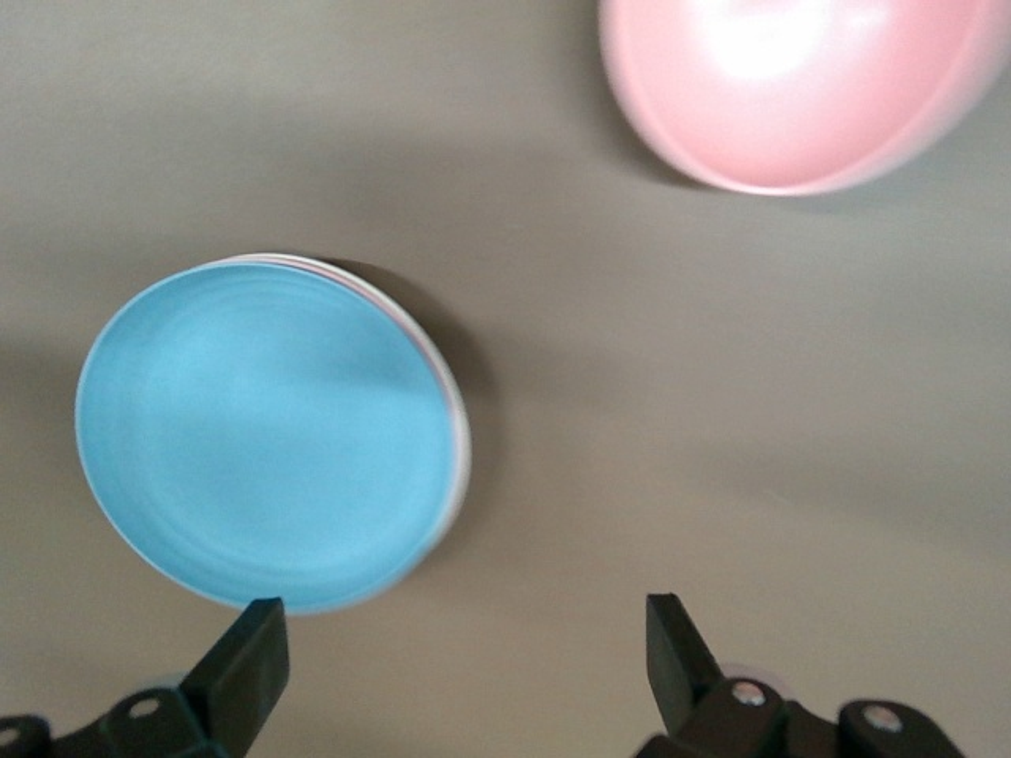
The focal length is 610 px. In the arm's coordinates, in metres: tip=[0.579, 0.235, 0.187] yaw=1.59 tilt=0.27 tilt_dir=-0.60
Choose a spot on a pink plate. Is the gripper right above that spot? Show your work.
Pink plate: at (760, 95)
Where the gripper would land: (539, 380)
Offset right in the image ≈ 0.097 m
Offset up in the image ≈ 0.140 m
Image right, in the arm's axes = (cos(yaw), sin(yaw)) = (cos(1.59), sin(1.59)) = (-0.019, 1.000)
Image up, in the arm's axes = (-sin(yaw), cos(yaw)) = (-1.000, -0.019)
Move = offset right × image right + offset up × image up = 0.097 × (-0.019, 1.000) + 0.140 × (-1.000, -0.019) = (-0.142, 0.094) m
Goal = tip + move = (0.579, 0.235) + (-0.142, 0.094) = (0.437, 0.329) m
Length of the move = √((-0.142)² + 0.094²) = 0.170 m
Lined up (within 0.02 m)? 0.170 ≥ 0.02, so no
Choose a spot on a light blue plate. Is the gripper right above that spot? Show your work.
Light blue plate: at (275, 446)
Where the gripper would land: (539, 380)
Offset right in the image ≈ -0.149 m
Offset up in the image ≈ -0.039 m
Image right, in the arm's axes = (cos(yaw), sin(yaw)) = (cos(1.59), sin(1.59)) = (-0.019, 1.000)
Image up, in the arm's axes = (-sin(yaw), cos(yaw)) = (-1.000, -0.019)
Move = offset right × image right + offset up × image up = -0.149 × (-0.019, 1.000) + (-0.039) × (-1.000, -0.019) = (0.042, -0.148) m
Goal = tip + move = (0.579, 0.235) + (0.042, -0.148) = (0.621, 0.087) m
Length of the move = √(0.042² + (-0.148)²) = 0.154 m
Lined up (within 0.02 m)? 0.154 ≥ 0.02, so no
